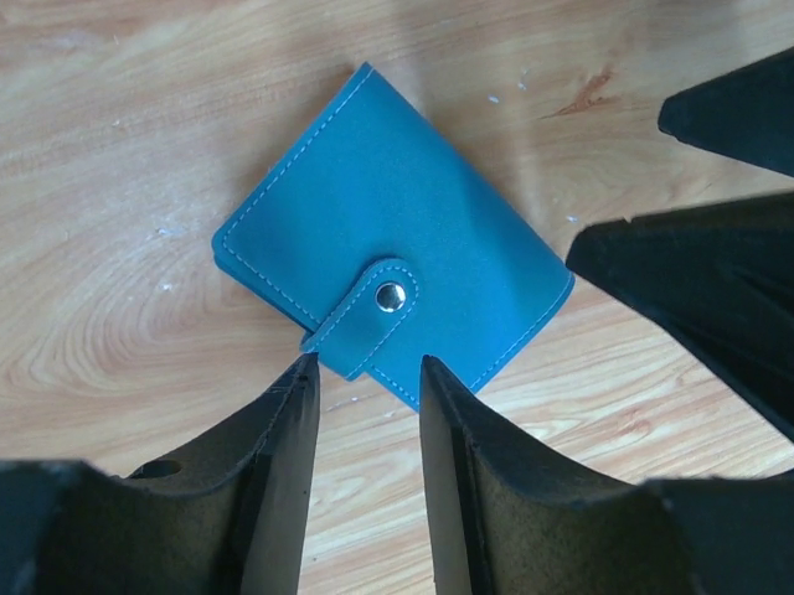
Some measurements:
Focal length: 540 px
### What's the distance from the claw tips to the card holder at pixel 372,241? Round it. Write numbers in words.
four centimetres

